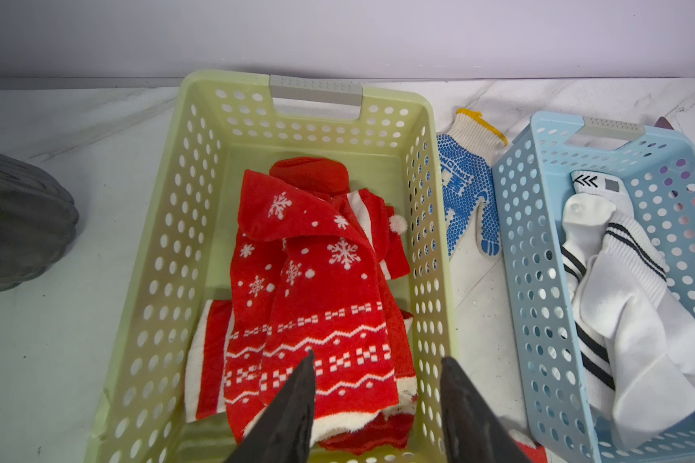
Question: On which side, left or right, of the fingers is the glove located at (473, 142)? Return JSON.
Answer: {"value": "right"}

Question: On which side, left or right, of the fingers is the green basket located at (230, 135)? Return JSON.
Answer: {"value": "left"}

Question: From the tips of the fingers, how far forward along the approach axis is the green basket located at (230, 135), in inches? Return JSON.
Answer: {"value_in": 8.7}

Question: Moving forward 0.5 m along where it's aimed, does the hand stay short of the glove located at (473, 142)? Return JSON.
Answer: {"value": false}

